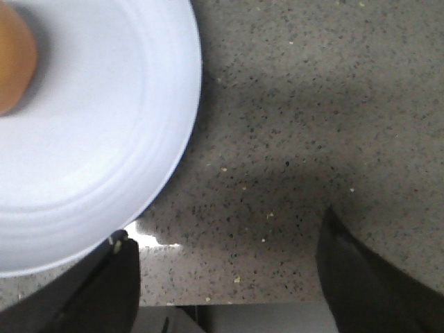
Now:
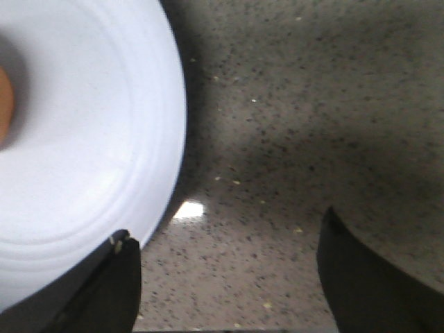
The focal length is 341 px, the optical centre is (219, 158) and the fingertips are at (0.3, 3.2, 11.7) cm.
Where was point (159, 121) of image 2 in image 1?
[169, 108]
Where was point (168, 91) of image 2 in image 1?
[183, 82]
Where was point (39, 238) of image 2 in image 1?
[28, 206]
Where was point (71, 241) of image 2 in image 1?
[60, 211]
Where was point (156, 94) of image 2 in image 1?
[169, 85]
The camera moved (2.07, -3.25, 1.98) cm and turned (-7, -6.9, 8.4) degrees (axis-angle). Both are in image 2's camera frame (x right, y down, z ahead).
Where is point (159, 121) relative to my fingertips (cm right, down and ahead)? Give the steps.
Match in image 1: (169, 108)
Lens distortion: small
Corrected for the turn = (169, 108) rotated by (7, 6.9, -8.4) degrees = (200, 70)
Shift in y = 70 − 121 = -51 px
Pixels from centre = 70 − 158 = -88 px
Depth = (focal length × move down − pixels from centre × move ahead) ÷ shift = (341 × (-3.25) − (-88) × 1.98) ÷ (-51) = (-1108.25 − (-174.24)) ÷ (-51) = -934.01 ÷ (-51) = 18.3 cm
Right of the camera = (x − centre x) × depth ÷ focal length = (159 − 219) × 18.3 ÷ 341 = -3.2 cm
Down from the camera = (y − centre y) × depth ÷ focal length = (121 − 158) × 18.3 ÷ 341 = -2.0 cm
Offset = (right, down, depth) − fingertips = (-3.2, -2.0, 18.3) − (0.3, 3.2, 11.7) = (-3.5, -5.2, 6.6) cm
Is that point where the fingertips would close? no
